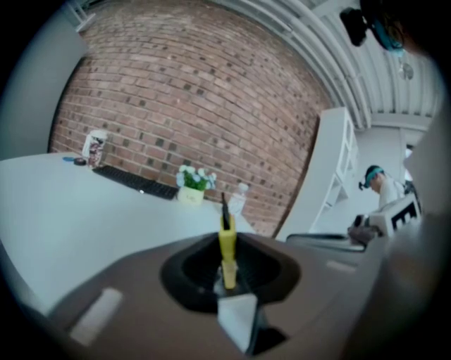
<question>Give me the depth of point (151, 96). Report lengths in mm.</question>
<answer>405</answer>
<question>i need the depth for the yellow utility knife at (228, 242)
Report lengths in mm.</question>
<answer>90</answer>
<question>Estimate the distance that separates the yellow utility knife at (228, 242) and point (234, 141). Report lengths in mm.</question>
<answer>598</answer>
